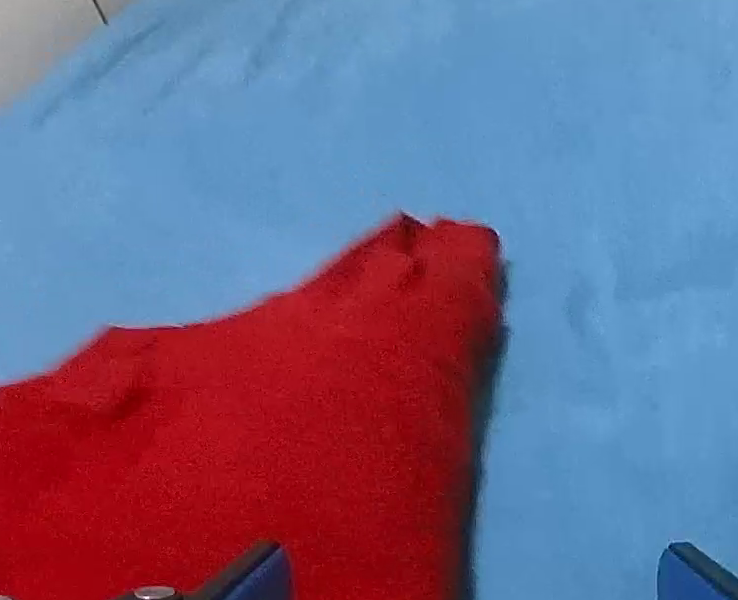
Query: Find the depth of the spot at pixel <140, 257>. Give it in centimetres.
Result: It's 43.9 cm away.
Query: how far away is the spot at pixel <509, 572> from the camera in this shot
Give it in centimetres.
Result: The spot at pixel <509, 572> sits about 19.0 cm away.
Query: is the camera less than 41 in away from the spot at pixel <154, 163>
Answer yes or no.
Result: Yes.
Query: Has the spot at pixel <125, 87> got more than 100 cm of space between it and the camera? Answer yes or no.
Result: No.
